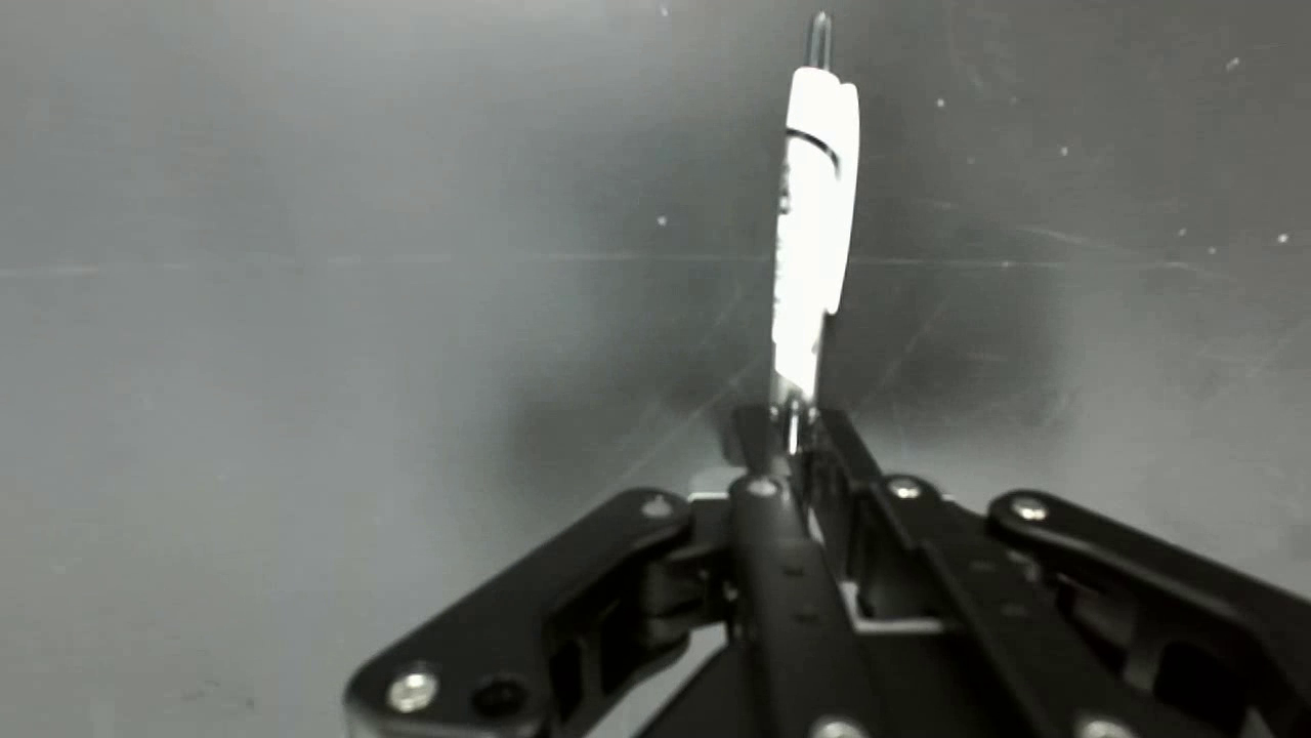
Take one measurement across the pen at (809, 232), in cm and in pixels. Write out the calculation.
Real size ≈ 1.5 cm
Opposite edges: (778, 229), (850, 236)
Size in pixels = √((850 - 778)² + (236 - 229)²) = 72 px
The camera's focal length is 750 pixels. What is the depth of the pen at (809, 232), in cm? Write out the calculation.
Distance = focal length × real size / size in pixels = 750 × 1.5 / 72 = 15.6 cm
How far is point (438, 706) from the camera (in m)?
0.081
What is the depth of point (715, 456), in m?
0.181
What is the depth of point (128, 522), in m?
0.191
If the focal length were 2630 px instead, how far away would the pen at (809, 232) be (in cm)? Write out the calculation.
Distance = focal length × real size / size in pixels = 2630 × 1.5 / 72 = 54.8 cm
